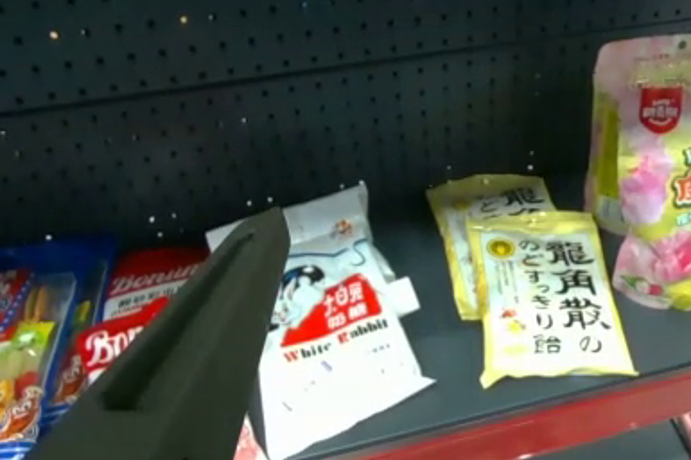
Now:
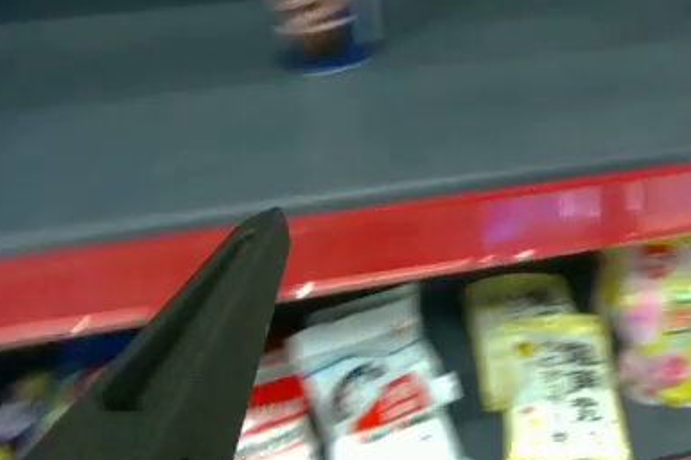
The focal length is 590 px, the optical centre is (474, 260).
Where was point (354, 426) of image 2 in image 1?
[284, 338]
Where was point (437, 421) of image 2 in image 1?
[390, 330]
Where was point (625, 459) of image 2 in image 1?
[628, 368]
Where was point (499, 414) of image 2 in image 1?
[476, 321]
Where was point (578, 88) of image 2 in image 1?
out of view
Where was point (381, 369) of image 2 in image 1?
[319, 273]
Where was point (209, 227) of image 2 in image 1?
out of view
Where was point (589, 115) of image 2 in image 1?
out of view
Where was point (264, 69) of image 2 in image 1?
out of view
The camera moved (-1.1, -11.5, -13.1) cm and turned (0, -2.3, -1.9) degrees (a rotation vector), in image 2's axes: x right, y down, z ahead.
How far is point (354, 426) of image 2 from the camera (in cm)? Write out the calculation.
Match in image 1: (284, 338)
Lens distortion: small
With the camera's turn undone = (284, 338) rotated by (0, 2.3, 1.9) degrees = (307, 331)
Parallax in y = 331 - 426 = -95 px
Pixels from centre = 331 - 260 = 71 px
Depth = (focal length * move down - pixels from centre * move ahead) / parallax = (590 * (-11.5) - 71 * (-13.1)) / (-95) = (-6785 - (-930.1)) / (-95) = -5854.9 / (-95) = 61.6 cm
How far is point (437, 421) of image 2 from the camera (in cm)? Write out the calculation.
Match in image 1: (390, 330)
Lens distortion: small
With the camera's turn undone = (390, 330) rotated by (0, 2.3, 1.9) degrees = (412, 327)
Parallax in y = 327 - 421 = -94 px
Pixels from centre = 327 - 260 = 67 px
Depth = (focal length * move down - pixels from centre * move ahead) / parallax = (590 * (-11.5) - 67 * (-13.1)) / (-94) = (-6785 - (-877.7)) / (-94) = -5907.3 / (-94) = 62.8 cm
